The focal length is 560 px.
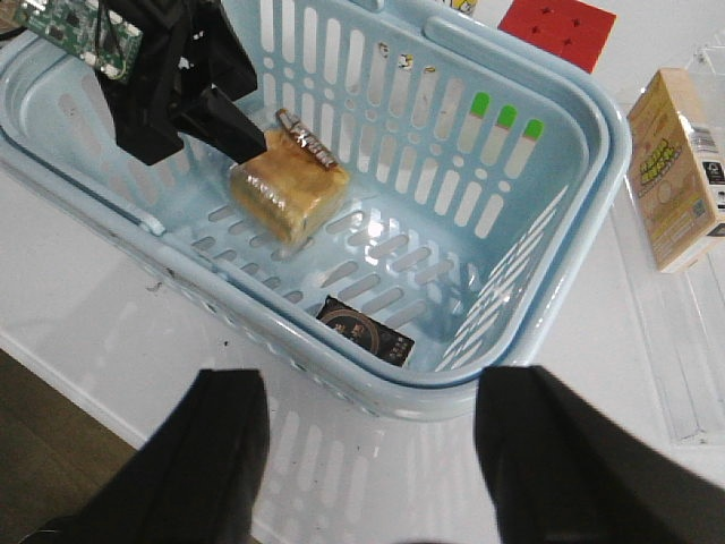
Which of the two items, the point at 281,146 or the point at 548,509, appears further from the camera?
the point at 281,146

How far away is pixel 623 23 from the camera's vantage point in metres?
0.63

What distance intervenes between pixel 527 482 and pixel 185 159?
427 millimetres

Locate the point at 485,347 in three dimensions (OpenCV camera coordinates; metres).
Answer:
(0.057, 0.040, 0.250)

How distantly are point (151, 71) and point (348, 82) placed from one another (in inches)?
7.35

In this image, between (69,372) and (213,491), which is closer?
(213,491)

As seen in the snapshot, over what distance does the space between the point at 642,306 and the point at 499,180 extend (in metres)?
0.18

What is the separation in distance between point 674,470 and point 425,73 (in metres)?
0.33

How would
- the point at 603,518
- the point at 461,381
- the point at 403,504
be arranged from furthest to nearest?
the point at 403,504 → the point at 461,381 → the point at 603,518

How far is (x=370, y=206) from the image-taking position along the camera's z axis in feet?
1.60

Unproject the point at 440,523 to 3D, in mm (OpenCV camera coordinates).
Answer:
(55, 179, 382)

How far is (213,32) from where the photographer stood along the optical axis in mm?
314

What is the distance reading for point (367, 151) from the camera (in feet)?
1.50

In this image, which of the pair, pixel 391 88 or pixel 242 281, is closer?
pixel 242 281

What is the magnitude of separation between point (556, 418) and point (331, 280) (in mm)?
360

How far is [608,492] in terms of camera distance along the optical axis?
0.08m

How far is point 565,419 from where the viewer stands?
9.3cm

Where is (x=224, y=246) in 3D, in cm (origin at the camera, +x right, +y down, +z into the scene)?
(-11.0, -1.0, 46.0)

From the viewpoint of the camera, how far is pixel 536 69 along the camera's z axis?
0.33 m

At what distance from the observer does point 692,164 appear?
43.3 centimetres

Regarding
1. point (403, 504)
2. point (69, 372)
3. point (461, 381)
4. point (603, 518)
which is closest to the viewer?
point (603, 518)

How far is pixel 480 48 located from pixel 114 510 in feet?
1.06

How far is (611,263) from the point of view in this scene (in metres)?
0.48
